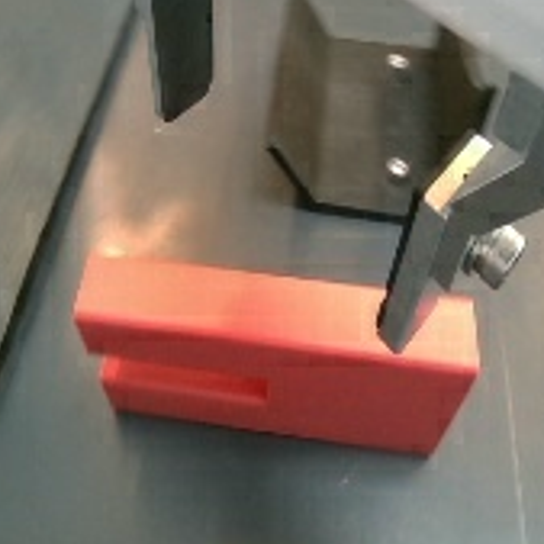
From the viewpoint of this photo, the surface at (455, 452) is 23.3 centimetres away.
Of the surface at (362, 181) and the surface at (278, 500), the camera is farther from the surface at (362, 181).
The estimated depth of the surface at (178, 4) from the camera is 15.2 centimetres.
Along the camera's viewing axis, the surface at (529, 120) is 9.3 centimetres out.
